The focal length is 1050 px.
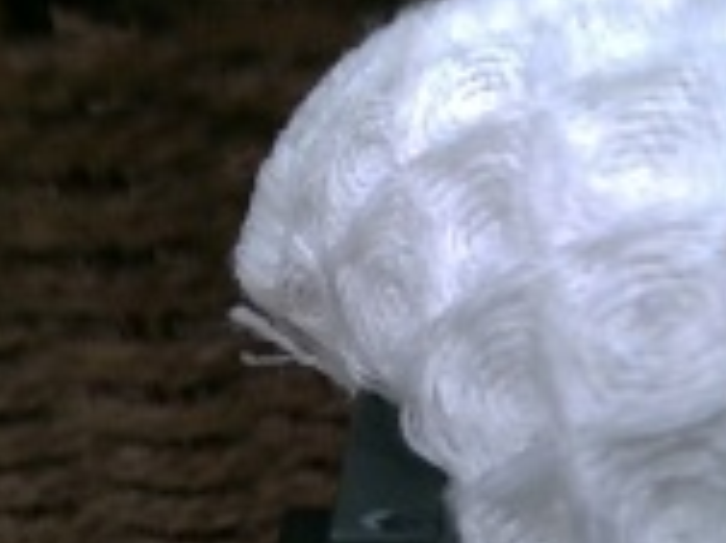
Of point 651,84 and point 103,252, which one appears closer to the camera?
point 651,84

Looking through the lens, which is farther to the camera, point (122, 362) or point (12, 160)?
point (122, 362)

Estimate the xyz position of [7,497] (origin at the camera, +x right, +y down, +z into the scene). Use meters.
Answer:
(-0.051, 0.033, 0.151)

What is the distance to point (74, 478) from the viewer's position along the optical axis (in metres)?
0.15

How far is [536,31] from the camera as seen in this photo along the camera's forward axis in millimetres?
65

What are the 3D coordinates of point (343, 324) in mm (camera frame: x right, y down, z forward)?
(-1, 4, 78)

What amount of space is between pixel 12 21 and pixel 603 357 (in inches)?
2.20

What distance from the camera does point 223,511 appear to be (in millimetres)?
152

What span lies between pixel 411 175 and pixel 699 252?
1.9cm

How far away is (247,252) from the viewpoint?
9.3 cm

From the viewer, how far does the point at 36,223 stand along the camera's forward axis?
11.0cm

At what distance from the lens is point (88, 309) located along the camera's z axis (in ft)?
0.40

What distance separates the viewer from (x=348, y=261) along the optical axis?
0.07 metres

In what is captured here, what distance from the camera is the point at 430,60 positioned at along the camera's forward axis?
0.07m

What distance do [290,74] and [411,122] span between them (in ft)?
0.06

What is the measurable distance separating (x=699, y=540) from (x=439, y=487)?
0.02 metres

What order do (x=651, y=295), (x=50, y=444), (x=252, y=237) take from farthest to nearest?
(x=50, y=444)
(x=252, y=237)
(x=651, y=295)

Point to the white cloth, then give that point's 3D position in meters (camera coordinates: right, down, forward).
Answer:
[665, 348], at (0.018, 0.005, 0.063)
